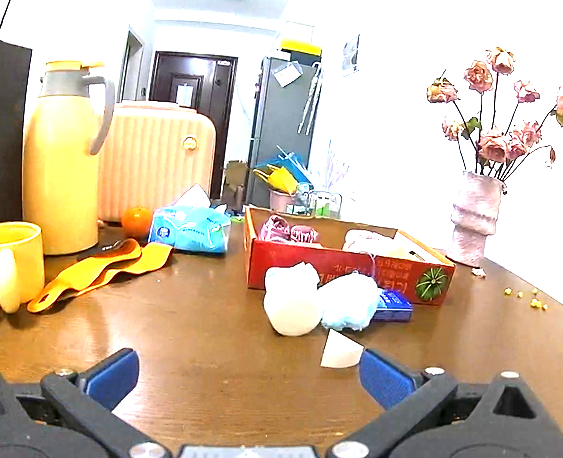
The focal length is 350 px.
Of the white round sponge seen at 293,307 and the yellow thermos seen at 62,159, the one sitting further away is the yellow thermos.
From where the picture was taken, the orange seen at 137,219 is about 56.7 cm away.
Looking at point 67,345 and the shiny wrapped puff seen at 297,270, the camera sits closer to point 67,345.
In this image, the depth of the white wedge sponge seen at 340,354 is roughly 31.2 cm.
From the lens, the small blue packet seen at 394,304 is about 42.9 cm away.
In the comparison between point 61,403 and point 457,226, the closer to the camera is point 61,403.
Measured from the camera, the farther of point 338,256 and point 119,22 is point 119,22.
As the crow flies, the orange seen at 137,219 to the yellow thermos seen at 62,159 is 18.0 cm.
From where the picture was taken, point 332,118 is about 272.0 cm away.
